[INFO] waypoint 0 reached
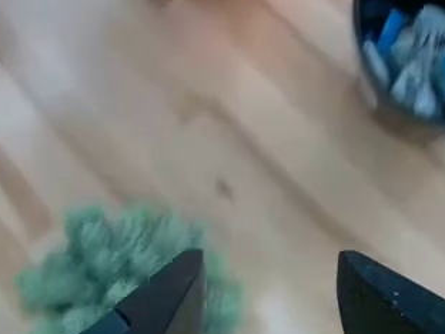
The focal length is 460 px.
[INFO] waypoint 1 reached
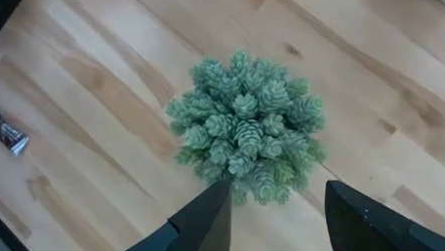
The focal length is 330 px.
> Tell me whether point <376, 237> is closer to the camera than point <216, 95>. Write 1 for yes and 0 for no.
1
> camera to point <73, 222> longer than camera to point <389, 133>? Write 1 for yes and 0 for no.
1
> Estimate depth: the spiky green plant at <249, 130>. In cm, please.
Approximately 26.6 cm.
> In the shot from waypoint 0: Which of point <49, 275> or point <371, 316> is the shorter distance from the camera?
point <371, 316>
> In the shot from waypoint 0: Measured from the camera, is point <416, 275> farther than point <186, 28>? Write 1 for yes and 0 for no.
0
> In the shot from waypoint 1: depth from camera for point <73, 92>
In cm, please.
Approximately 48.2 cm.
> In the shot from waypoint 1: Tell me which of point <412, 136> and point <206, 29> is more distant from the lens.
Point <206, 29> is further.
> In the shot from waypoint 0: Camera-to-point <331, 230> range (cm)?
I'd say 38.2 cm.
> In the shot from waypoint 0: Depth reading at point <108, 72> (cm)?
Its depth is about 44.1 cm.
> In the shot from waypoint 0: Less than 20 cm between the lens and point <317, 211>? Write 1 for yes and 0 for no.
0
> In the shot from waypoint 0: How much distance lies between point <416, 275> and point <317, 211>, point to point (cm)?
That's roughly 9.4 cm.
